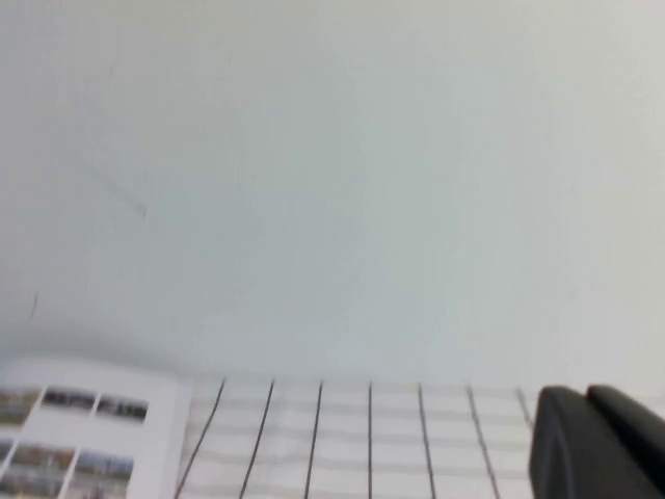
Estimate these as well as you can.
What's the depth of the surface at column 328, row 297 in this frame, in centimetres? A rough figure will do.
57 cm
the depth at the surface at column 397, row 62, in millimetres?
488 mm
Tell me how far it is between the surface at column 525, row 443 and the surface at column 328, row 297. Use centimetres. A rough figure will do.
21 cm
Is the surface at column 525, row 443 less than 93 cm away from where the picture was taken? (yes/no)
yes
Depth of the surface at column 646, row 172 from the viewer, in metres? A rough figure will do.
0.51 m
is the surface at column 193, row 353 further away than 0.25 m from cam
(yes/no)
yes
